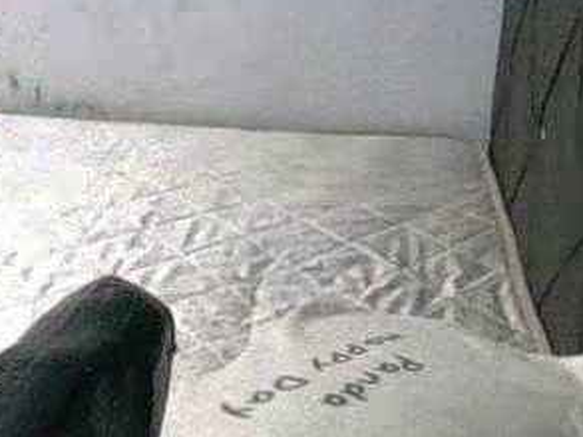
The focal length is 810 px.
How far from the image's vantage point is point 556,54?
2.961ft

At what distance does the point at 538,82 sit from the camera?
3.259 ft

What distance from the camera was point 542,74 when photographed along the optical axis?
38.17 inches

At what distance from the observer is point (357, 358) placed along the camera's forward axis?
1.860 feet

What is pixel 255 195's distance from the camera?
1.207 m

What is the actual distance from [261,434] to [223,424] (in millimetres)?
29

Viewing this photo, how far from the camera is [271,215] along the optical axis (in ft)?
3.756

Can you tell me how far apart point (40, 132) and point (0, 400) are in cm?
143.4

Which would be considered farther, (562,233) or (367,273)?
(367,273)

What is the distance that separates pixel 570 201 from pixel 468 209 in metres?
0.369

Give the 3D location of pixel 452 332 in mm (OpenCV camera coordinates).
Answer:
(125, 88, 611)

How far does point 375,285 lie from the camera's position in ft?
3.202

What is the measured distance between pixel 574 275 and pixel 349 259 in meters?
0.343

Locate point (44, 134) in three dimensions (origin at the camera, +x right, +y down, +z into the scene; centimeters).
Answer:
(-41.2, -13.9, 143.1)

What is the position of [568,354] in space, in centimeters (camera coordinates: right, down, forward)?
(26.8, 13.1, 75.2)

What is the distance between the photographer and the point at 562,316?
781mm

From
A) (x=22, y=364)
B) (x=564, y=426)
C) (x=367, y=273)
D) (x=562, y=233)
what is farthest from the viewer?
(x=367, y=273)

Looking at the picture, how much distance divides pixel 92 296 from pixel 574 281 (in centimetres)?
72.1

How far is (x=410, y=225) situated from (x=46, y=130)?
690 millimetres

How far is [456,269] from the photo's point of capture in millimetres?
1009

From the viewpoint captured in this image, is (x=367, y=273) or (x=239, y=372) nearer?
(x=239, y=372)

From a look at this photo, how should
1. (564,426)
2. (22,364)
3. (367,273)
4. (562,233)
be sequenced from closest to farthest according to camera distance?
(22,364) < (564,426) < (562,233) < (367,273)
